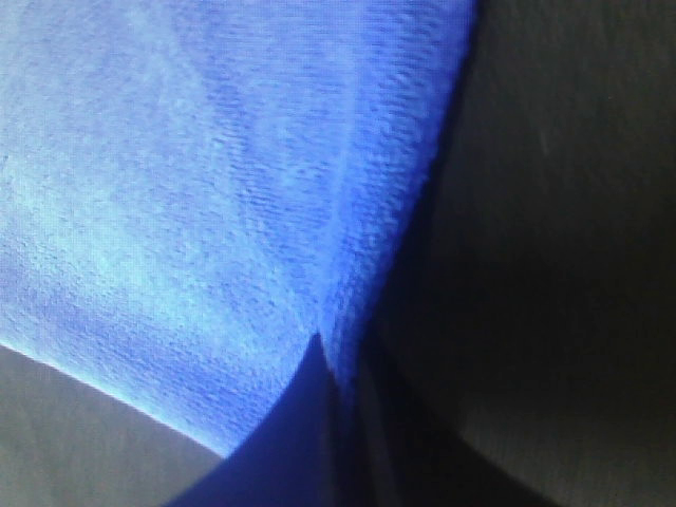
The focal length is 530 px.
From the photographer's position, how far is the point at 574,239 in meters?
0.083

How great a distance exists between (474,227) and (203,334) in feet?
0.265

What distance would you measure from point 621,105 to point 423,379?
63 millimetres

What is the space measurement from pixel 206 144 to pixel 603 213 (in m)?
0.080

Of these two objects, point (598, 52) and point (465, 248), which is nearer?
point (598, 52)

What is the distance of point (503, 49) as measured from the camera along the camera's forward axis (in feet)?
0.258

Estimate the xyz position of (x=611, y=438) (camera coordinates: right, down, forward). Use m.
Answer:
(0.047, 0.035, 0.093)

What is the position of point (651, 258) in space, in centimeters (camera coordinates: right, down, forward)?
(4.6, 0.3, 7.9)

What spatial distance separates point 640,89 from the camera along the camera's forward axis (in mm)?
71

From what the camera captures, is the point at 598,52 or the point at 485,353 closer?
the point at 598,52

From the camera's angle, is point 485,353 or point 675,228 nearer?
point 675,228

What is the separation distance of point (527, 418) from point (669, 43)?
6.7cm

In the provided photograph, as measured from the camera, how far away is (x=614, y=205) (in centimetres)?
7.9

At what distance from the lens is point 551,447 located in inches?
3.91

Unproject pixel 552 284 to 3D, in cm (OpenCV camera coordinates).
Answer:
(3.6, 0.8, 8.8)

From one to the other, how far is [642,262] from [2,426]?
26.8 cm

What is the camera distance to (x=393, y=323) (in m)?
0.108

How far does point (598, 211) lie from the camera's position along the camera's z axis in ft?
0.263

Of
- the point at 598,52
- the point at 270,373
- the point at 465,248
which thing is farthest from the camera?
the point at 270,373

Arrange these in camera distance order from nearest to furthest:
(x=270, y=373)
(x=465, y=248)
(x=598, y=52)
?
1. (x=598, y=52)
2. (x=465, y=248)
3. (x=270, y=373)

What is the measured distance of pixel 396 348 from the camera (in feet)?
0.361

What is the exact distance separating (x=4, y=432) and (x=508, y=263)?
9.95 inches

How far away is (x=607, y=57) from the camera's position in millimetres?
71
